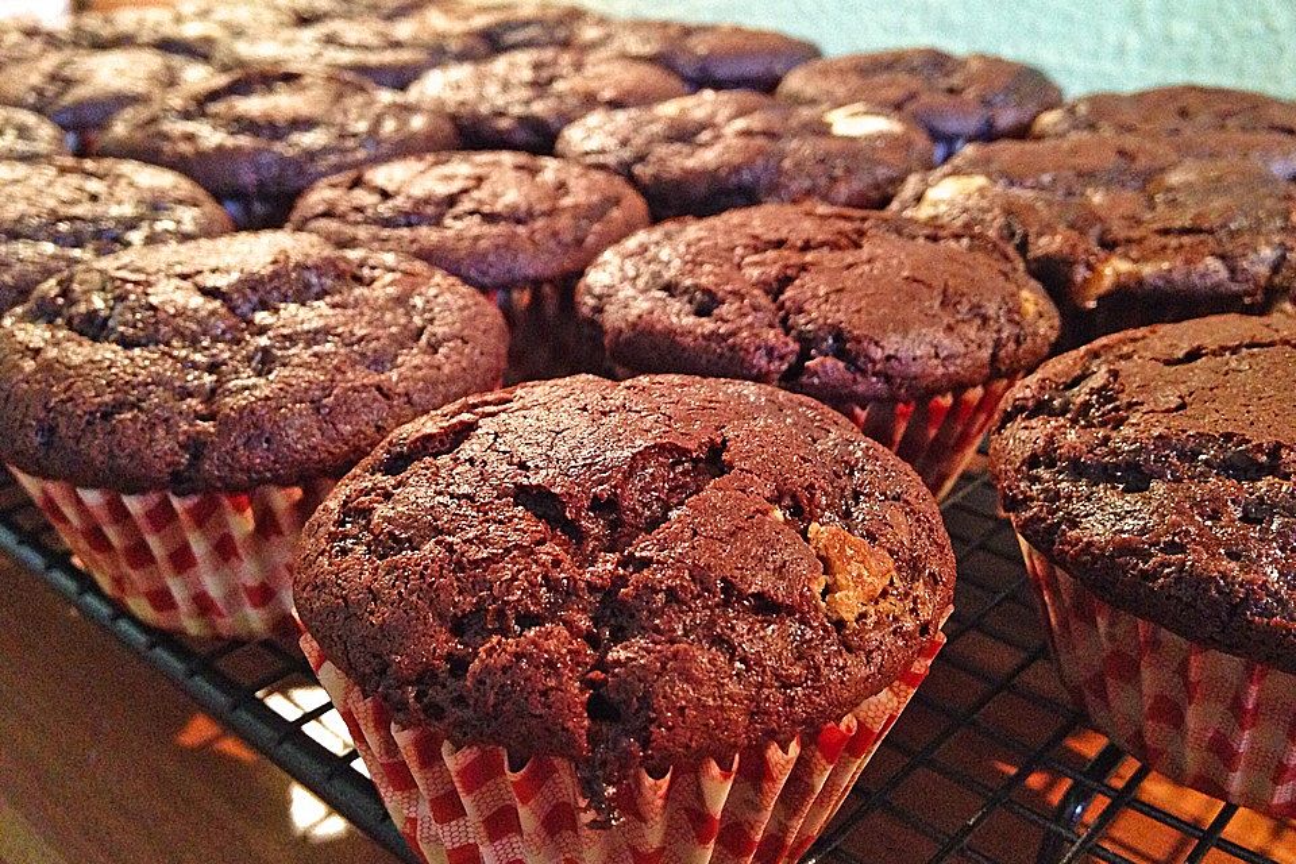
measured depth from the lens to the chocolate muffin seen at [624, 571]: 18.5 cm
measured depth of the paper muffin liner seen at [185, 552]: 22.9 cm
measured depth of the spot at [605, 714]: 17.6 cm
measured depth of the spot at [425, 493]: 19.4 cm
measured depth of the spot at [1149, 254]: 26.6 cm
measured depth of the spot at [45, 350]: 23.1 cm
